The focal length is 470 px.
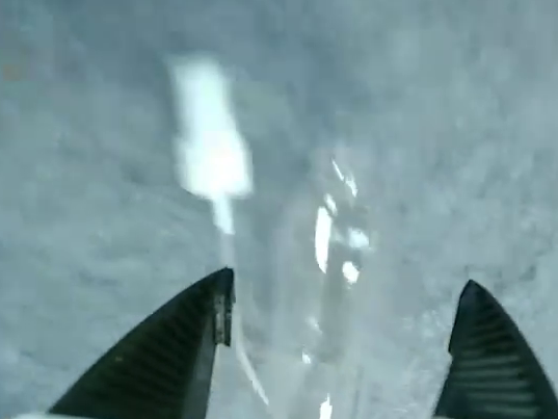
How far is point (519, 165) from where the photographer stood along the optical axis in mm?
173

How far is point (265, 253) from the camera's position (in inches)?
7.68

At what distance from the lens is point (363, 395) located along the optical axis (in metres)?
0.229

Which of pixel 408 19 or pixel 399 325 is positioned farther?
pixel 399 325

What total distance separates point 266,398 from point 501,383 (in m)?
0.165

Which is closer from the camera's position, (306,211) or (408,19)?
(408,19)

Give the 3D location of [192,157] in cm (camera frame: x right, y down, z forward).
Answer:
(-3.3, -2.0, 17.7)

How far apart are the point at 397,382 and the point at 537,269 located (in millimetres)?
82

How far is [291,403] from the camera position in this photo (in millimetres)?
233

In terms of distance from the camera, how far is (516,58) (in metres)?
0.155

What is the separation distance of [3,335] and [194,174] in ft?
0.414

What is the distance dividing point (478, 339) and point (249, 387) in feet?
0.509

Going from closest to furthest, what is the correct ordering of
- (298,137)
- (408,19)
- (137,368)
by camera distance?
(137,368) < (408,19) < (298,137)

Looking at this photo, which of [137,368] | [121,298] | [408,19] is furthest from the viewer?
[121,298]

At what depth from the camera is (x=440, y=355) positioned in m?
0.216

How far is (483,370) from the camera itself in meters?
0.090

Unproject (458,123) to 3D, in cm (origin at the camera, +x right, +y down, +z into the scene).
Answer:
(6.4, -3.1, 16.6)

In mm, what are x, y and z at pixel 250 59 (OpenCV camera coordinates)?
(-10, -51, 159)

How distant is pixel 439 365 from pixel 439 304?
1.39 inches

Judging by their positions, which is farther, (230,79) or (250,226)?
(250,226)

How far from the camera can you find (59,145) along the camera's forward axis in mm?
177

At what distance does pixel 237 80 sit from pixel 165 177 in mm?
47

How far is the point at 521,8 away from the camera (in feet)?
0.486
